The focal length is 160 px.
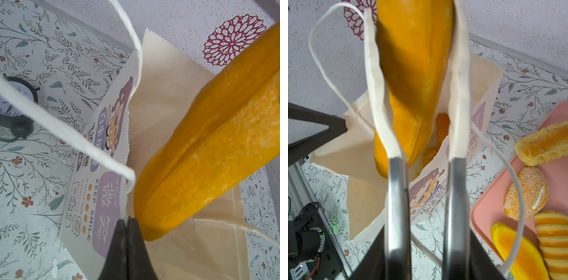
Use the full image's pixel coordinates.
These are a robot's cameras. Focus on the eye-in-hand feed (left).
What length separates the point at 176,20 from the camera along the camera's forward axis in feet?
1.560

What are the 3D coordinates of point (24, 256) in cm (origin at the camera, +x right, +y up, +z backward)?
(-19.9, -18.6, -25.6)

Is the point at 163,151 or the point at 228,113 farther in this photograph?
the point at 163,151

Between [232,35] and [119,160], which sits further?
[232,35]

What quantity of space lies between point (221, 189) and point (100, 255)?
0.096 metres

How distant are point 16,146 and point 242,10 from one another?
2.114ft

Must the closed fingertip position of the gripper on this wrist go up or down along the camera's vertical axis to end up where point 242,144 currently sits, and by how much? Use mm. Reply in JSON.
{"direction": "up", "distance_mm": 48}

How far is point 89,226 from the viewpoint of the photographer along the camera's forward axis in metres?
0.142

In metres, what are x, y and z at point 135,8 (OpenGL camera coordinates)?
(-0.015, 0.355, -0.449)

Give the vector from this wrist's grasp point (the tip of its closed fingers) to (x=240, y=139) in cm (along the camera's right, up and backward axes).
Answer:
(7.0, 5.0, -0.7)

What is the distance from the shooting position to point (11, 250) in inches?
9.81

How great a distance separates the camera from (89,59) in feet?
1.420

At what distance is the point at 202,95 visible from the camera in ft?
0.379

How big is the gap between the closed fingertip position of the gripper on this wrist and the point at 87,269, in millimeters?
67

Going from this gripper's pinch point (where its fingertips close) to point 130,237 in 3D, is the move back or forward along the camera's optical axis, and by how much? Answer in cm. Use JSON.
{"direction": "back", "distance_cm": 1.8}

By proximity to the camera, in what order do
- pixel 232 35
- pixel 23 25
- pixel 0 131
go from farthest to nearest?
1. pixel 232 35
2. pixel 23 25
3. pixel 0 131

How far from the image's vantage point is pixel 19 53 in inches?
13.43

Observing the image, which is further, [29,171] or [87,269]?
[29,171]

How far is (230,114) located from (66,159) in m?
0.321

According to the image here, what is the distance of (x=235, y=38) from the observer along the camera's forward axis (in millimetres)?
518

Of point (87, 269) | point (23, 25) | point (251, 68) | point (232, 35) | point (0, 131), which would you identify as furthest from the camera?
point (232, 35)

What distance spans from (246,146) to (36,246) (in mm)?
347

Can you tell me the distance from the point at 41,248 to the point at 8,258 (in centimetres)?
4.9

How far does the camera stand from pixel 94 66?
0.436 m

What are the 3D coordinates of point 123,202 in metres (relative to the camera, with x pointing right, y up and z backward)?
(-0.011, -0.036, -0.097)

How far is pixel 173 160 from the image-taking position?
0.119 metres

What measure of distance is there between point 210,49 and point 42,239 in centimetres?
68.5
